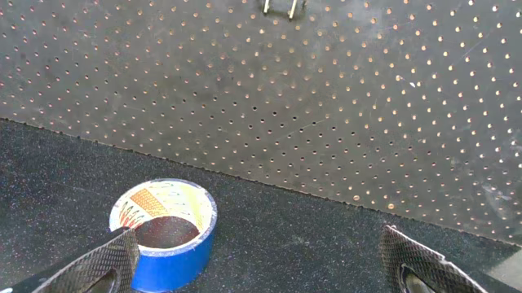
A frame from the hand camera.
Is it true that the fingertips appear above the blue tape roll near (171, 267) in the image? Yes.
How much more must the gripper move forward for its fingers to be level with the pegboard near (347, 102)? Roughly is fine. Roughly 24cm ahead of the tips.
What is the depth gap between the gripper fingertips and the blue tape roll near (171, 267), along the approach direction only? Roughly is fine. 6cm along the approach axis.
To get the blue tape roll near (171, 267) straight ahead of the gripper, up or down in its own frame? It's down in the gripper's frame.
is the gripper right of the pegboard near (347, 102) no
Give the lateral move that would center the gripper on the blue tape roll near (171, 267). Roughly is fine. My estimate is 7cm to the left.
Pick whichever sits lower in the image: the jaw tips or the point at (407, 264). The point at (407, 264) is lower in the image.
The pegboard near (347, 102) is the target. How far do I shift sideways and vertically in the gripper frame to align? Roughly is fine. Move 10cm to the right and 3cm down.
